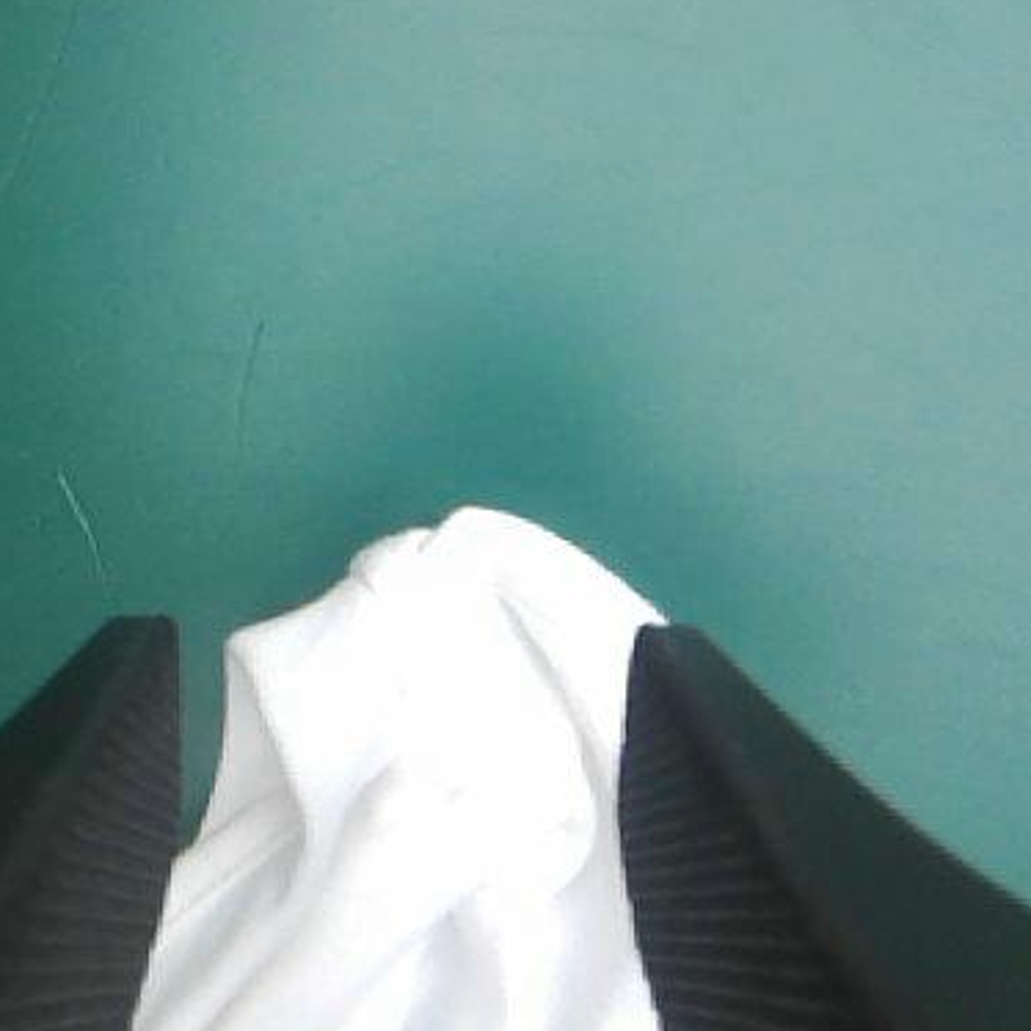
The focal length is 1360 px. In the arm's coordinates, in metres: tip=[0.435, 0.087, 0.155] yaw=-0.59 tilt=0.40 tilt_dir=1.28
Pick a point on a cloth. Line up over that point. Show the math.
Cloth: at (398, 908)
Going straight down, the gripper lands at: (447, 613)
Error right in the picture ≈ -0.005 m
Error up in the picture ≈ -0.037 m
Picture right, in the arm's axes = (cos(yaw), sin(yaw)) = (cos(-0.59), sin(-0.59)) = (0.831, -0.556)
Picture up, in the arm's axes = (-sin(yaw), cos(yaw)) = (0.556, 0.831)
Move = error right × picture right + error up × picture up = -0.005 × (0.831, -0.556) + (-0.037) × (0.556, 0.831) = (-0.025, -0.028) m
New position = tip + move = (0.435, 0.087) + (-0.025, -0.028) = (0.410, 0.059) m
Length of the move = √((-0.025)² + (-0.028)²) = 0.038 m
Lined up before the move (within 0.02 m)? 0.038 ≥ 0.02, so no
